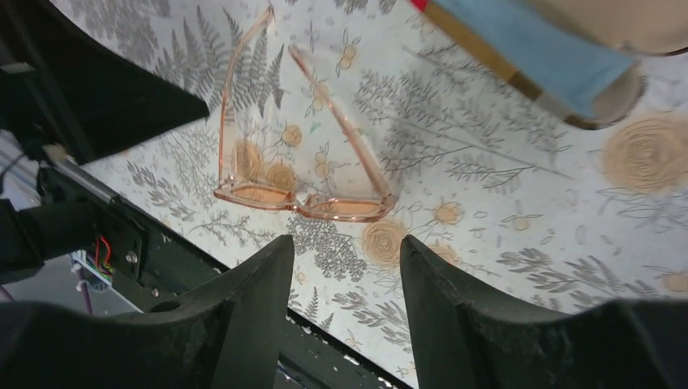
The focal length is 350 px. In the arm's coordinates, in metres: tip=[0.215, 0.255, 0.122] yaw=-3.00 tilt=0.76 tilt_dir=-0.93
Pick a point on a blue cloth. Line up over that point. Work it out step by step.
Blue cloth: at (572, 66)
Spot straight below the gripper: (417, 189)
Error right in the picture ≈ 0.087 m
Error up in the picture ≈ 0.078 m
Picture right, in the arm's axes = (cos(yaw), sin(yaw)) = (cos(-3.00), sin(-3.00)) = (-0.990, -0.141)
Picture up, in the arm's axes = (-sin(yaw), cos(yaw)) = (0.141, -0.990)
Move = error right × picture right + error up × picture up = 0.087 × (-0.990, -0.141) + 0.078 × (0.141, -0.990) = (-0.075, -0.089) m
New position = tip + move = (0.215, 0.255) + (-0.075, -0.089) = (0.140, 0.166) m
Length of the move = √((-0.075)² + (-0.089)²) = 0.116 m
Lined up to begin with (within 0.02 m)? 0.116 ≥ 0.02, so no
